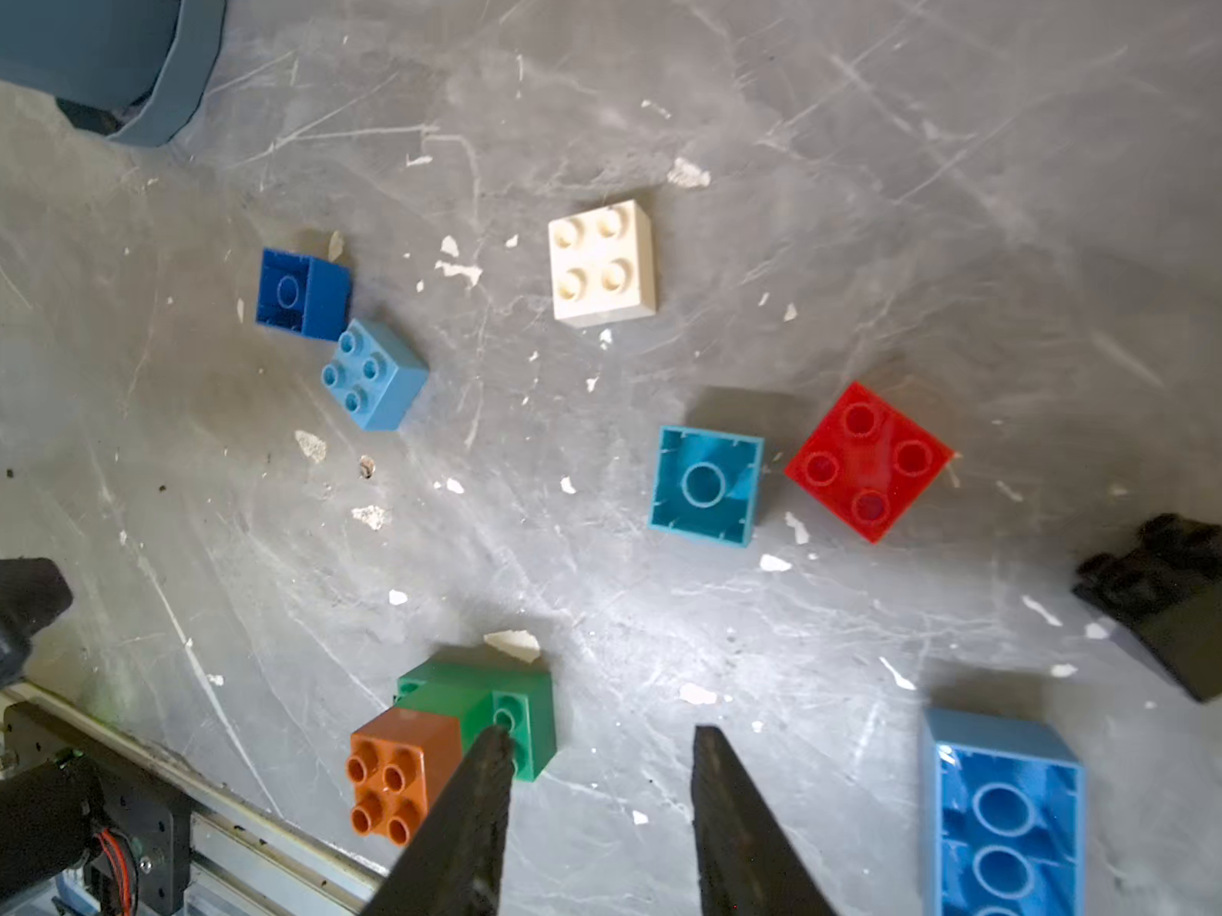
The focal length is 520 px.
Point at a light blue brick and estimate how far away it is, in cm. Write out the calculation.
Location: (374, 377)
Edge pixels: (336, 354), (412, 399)
Apparent size = √((412 − 336)² + (399 − 354)²) = 88 px
True size ≈ 3.6 cm
Depth = focal length × true size ÷ apparent size = 520 × 3.6 ÷ 88 = 21.3 cm
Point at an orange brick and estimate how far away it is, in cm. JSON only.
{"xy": [405, 746], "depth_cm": 16.8}
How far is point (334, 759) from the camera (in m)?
0.260
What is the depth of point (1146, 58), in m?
0.137
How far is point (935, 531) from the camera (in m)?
0.159
